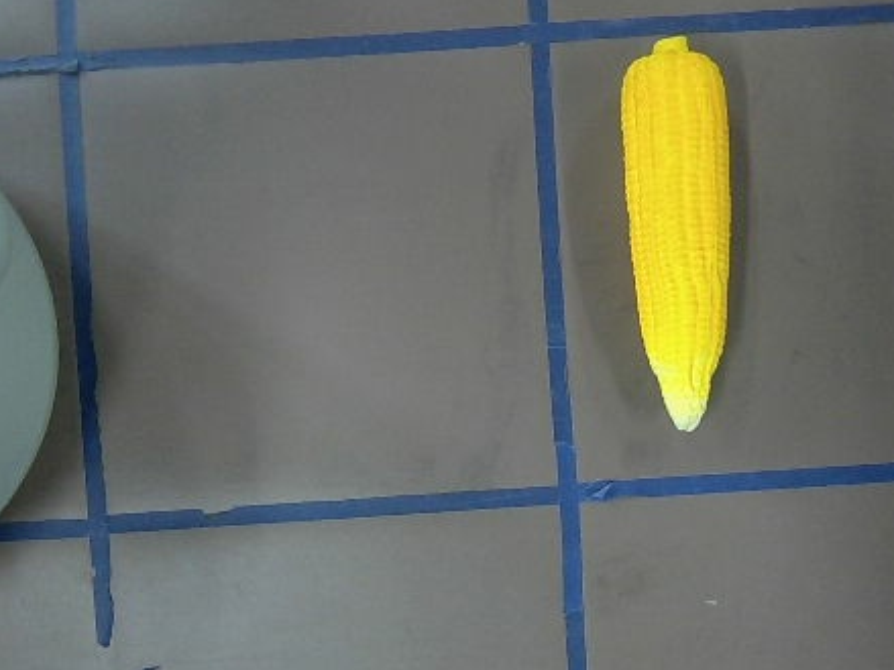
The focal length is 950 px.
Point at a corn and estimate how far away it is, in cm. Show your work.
Pixel: (671, 102)
Edges: (669, 37), (693, 427)
Size in pixels = sqrt((693 - 669)^2 + (427 - 37)^2) = 391 px
Physical size ≈ 18.9 cm
Depth = focal length * physical size / size in pixels = 950 * 18.9 / 391 = 45.9 cm
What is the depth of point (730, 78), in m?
0.487
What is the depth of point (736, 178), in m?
0.489
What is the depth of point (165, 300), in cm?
48.6
